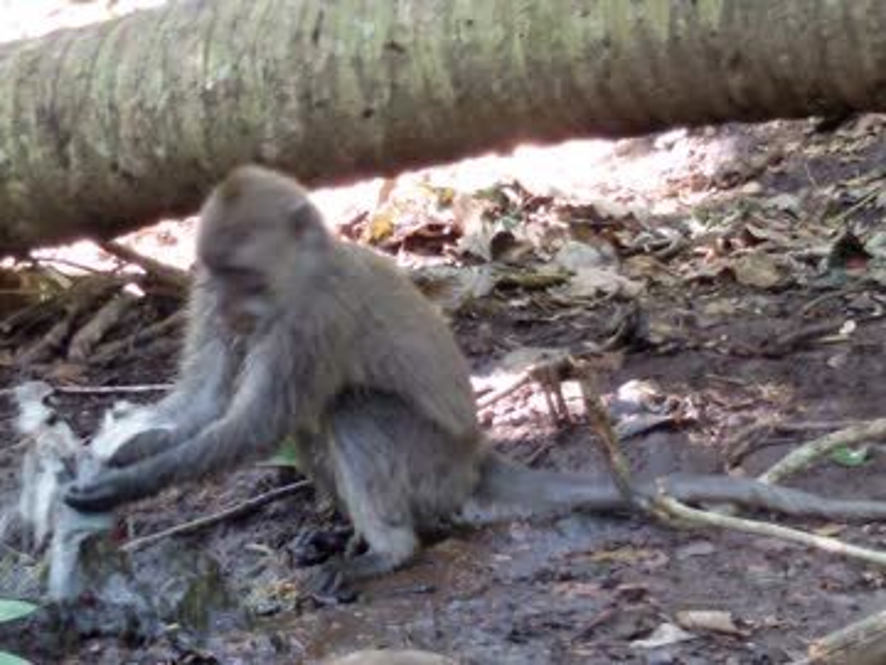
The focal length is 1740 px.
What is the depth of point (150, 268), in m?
7.254
